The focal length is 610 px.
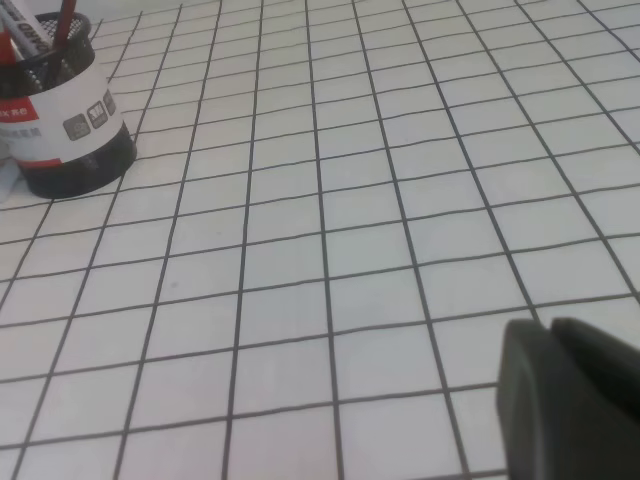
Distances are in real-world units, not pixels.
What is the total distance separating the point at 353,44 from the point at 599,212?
330 mm

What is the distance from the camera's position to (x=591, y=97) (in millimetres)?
478

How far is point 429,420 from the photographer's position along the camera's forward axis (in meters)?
0.29

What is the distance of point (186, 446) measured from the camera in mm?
298

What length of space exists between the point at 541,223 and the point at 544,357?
0.30 m

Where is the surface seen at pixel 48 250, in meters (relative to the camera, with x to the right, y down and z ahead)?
(-0.186, -0.005, 0.436)

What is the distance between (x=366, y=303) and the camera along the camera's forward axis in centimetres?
35.0

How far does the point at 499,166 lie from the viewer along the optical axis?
43.0 cm

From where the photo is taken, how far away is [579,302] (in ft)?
1.08

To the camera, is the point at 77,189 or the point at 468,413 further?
the point at 77,189

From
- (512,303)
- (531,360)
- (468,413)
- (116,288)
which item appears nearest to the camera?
(531,360)

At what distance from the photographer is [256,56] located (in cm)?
63.0

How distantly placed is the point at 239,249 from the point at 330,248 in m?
0.06

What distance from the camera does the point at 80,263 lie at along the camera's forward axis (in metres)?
0.42

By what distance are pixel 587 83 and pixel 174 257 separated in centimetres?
35.5

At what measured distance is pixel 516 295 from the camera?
0.34 meters

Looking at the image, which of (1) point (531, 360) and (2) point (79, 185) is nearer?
(1) point (531, 360)

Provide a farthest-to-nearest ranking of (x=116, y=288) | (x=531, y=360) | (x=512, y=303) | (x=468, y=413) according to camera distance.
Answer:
(x=116, y=288), (x=512, y=303), (x=468, y=413), (x=531, y=360)

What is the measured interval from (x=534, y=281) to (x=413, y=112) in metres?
0.21

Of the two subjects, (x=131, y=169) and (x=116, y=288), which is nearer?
(x=116, y=288)

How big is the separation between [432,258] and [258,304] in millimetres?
109

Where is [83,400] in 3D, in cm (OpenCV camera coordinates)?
(-12.1, 7.7, 32.9)

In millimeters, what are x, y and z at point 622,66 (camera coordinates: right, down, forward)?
(260, -159, 508)
